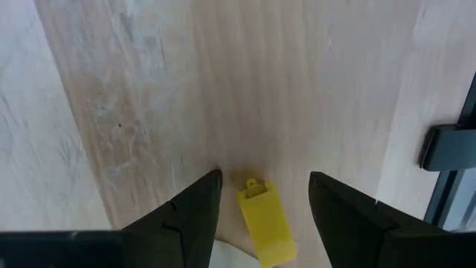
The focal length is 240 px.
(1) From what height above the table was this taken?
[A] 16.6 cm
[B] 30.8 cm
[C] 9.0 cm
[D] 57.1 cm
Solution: C
